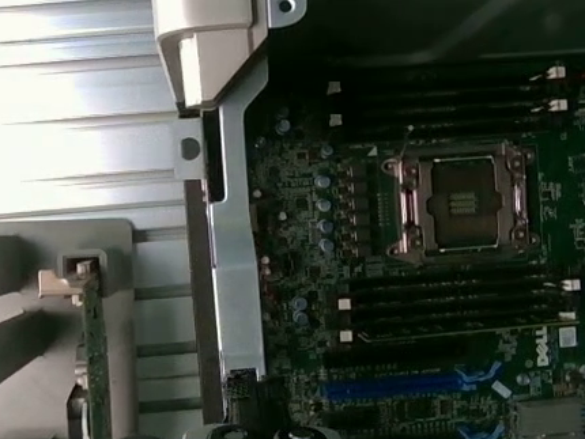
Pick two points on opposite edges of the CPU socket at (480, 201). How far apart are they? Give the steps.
Real size ≈ 8.5 cm
Endpoints: (399, 207), (526, 199)
Size in the image = √((526 - 399)² + (207 - 199)²) = 127 px
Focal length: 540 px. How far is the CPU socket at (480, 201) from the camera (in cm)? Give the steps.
Depth = focal length · real size / size in the image = 540 · 8.5 / 127 = 36.1 cm
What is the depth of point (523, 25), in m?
0.29
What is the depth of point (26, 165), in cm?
36.7
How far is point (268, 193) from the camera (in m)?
0.35
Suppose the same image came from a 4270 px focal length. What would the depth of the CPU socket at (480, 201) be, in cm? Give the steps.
Depth = focal length · real size / size in the image = 4270 · 8.5 / 127 = 285.8 cm
